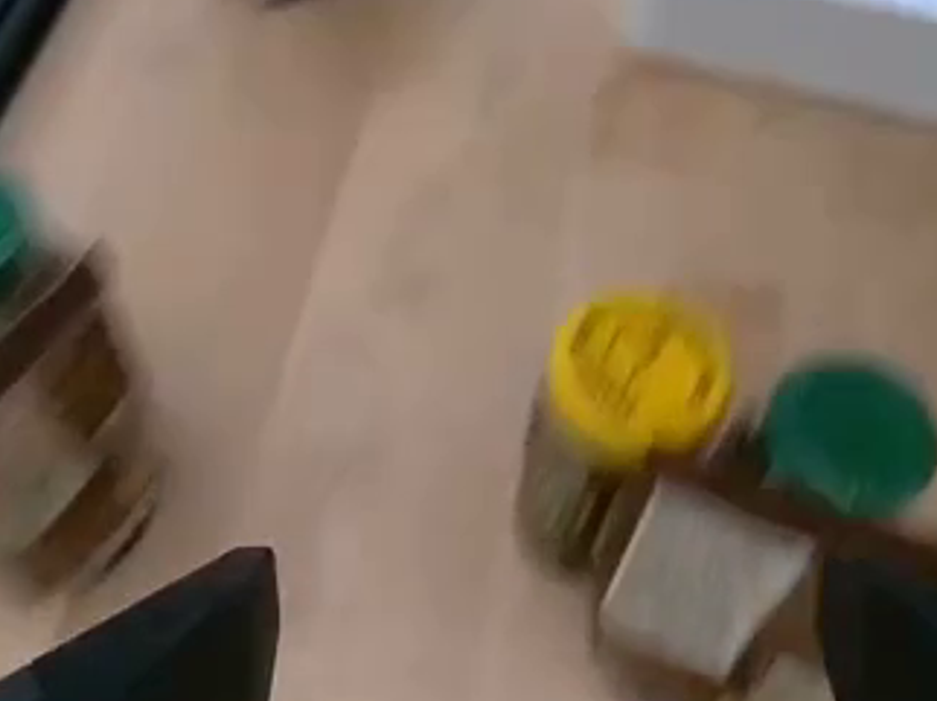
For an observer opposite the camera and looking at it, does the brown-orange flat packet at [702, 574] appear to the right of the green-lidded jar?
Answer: Yes
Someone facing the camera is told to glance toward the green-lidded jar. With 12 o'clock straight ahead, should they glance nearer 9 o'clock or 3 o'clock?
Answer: 9 o'clock
